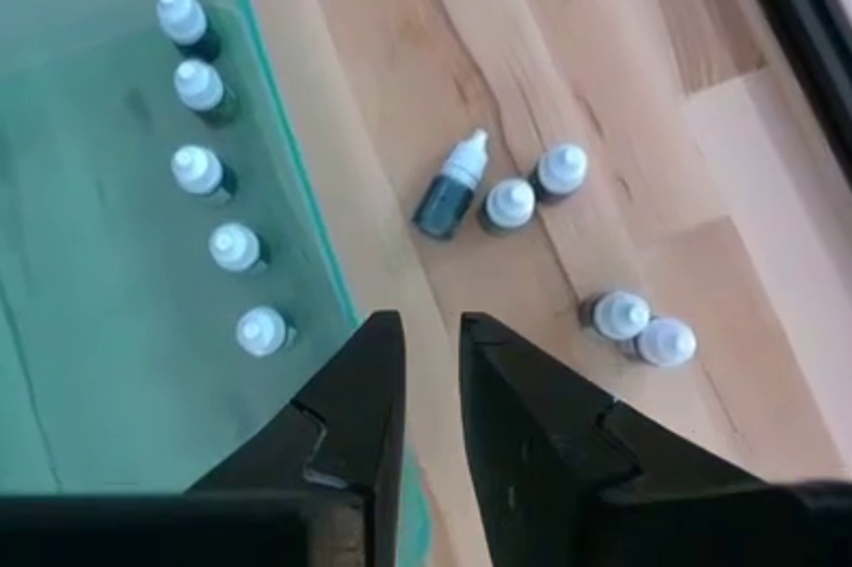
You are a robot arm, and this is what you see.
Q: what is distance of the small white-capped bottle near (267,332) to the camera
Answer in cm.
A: Approximately 25.8 centimeters.
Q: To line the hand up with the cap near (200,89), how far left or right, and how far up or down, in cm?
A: Left 8.0 centimeters; up 0.9 centimeters.
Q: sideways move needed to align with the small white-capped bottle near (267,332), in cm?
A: Left 5.1 centimeters.
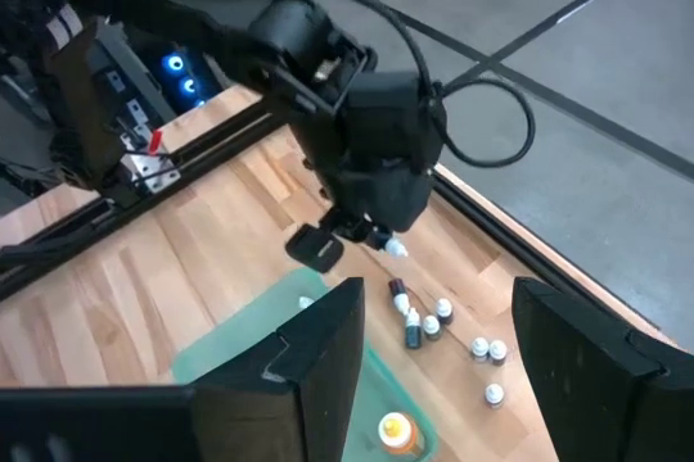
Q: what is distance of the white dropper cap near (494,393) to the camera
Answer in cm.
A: Approximately 43.7 centimeters.
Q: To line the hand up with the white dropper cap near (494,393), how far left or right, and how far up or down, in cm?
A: Right 8.0 centimeters; down 26.1 centimeters.
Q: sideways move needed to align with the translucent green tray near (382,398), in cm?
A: Left 3.9 centimeters.
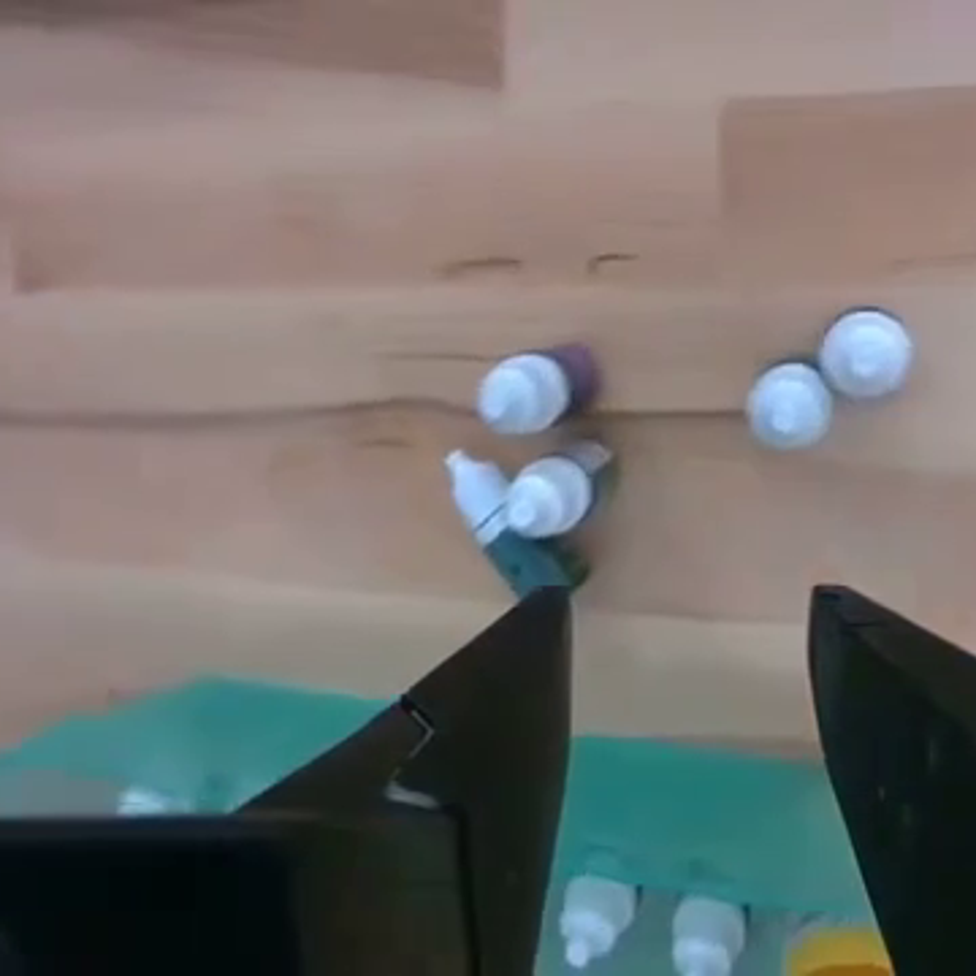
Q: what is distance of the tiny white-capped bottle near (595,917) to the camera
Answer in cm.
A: Approximately 21.5 centimeters.
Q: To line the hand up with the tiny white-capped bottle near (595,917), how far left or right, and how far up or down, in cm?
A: Left 1.8 centimeters; down 12.0 centimeters.
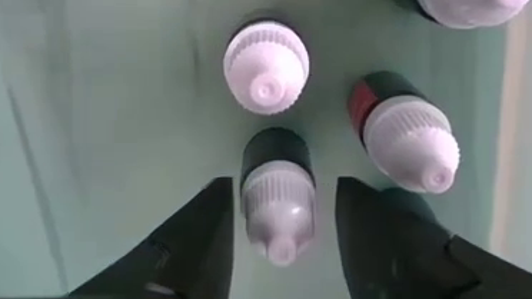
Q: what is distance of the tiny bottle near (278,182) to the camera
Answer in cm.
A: Approximately 9.8 centimeters.
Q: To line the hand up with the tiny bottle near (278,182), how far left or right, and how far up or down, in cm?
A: Left 0.4 centimeters; up 0.9 centimeters.
